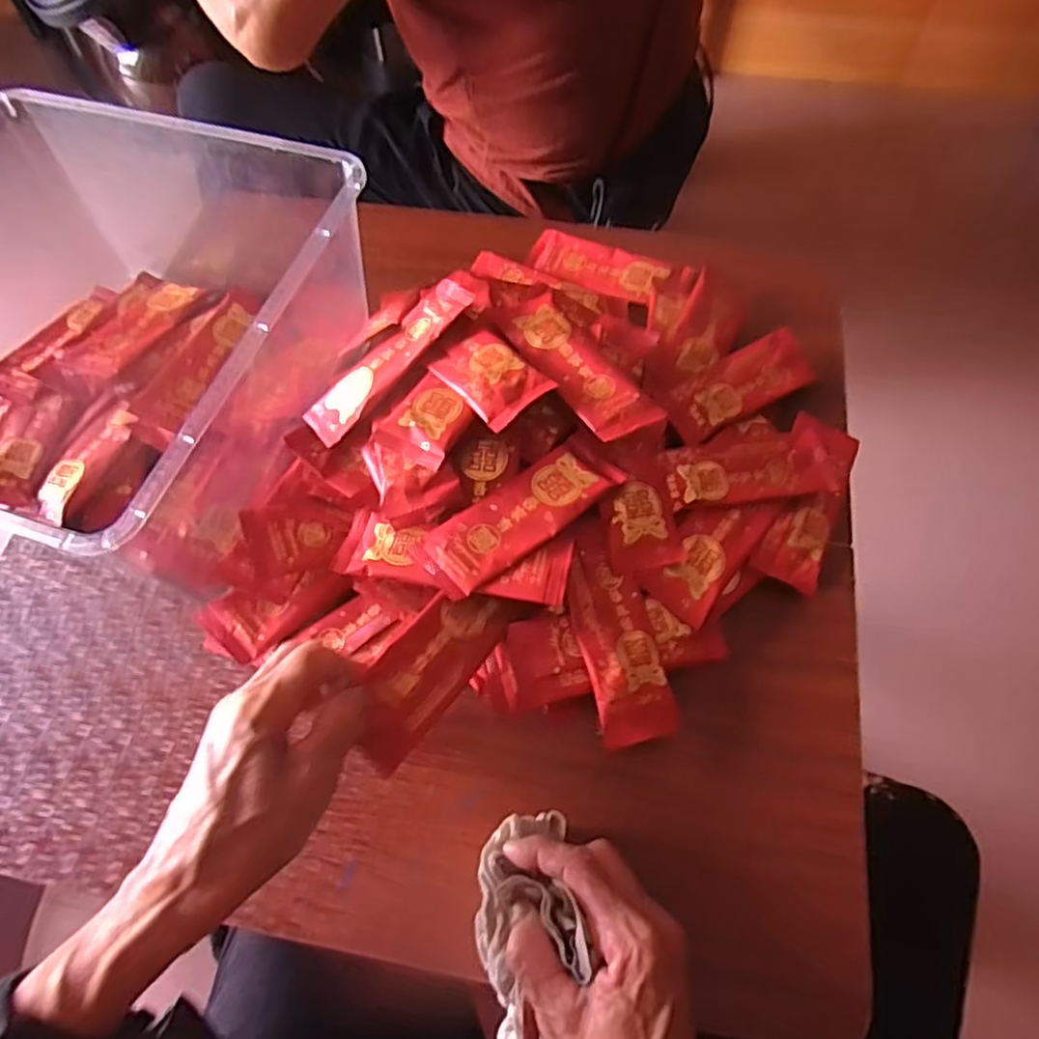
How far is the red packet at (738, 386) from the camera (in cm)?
49.7
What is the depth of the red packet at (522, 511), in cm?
40.7
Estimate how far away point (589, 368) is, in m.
0.434
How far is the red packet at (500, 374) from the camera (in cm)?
42.5
